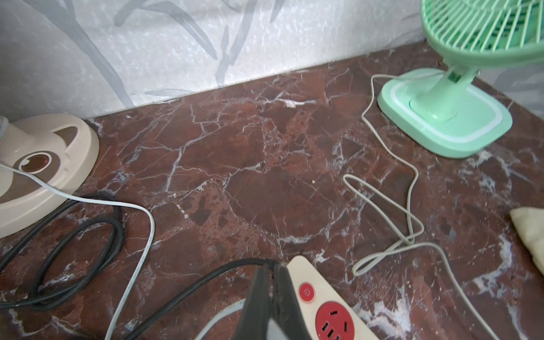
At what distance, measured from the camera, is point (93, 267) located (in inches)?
8.92

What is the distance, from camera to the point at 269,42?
430 mm

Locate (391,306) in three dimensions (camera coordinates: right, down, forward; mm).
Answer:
(137, 145, 215)

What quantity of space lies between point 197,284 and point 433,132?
1.358 ft

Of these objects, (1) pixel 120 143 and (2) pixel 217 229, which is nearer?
(2) pixel 217 229

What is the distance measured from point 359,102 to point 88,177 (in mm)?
506

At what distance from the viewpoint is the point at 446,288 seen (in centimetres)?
22.2

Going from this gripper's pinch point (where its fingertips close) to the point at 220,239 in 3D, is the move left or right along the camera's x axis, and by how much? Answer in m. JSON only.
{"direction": "left", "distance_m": 0.067}

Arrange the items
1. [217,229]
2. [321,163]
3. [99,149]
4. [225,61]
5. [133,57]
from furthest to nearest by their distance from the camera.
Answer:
[225,61] → [133,57] → [99,149] → [321,163] → [217,229]

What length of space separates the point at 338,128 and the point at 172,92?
0.370 metres

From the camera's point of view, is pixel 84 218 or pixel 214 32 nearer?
pixel 84 218

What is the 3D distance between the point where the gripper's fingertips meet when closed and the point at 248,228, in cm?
17.2

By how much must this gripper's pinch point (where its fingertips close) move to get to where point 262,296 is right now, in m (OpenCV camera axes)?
(-0.003, -0.005, -0.023)

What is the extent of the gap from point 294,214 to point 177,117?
289 millimetres

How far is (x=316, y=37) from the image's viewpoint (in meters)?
0.460

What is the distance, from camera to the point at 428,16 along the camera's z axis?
0.258 m

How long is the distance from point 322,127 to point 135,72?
385mm

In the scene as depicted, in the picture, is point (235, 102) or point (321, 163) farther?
point (235, 102)

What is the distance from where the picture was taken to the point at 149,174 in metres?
0.309

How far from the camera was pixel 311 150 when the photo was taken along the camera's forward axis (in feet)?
1.088

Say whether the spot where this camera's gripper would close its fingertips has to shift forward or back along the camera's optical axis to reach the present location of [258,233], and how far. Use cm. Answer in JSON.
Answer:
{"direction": "forward", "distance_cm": 16.3}

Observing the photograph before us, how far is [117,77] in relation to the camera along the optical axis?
0.376 m

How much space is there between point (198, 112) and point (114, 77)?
17.4 centimetres

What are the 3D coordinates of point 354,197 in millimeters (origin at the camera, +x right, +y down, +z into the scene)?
(125, 39, 285)

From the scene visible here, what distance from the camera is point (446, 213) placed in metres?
0.270

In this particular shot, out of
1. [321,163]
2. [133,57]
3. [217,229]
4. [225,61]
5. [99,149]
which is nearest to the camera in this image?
[217,229]

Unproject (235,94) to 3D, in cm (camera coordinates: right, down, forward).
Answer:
(-7.6, -15.1, 41.2)
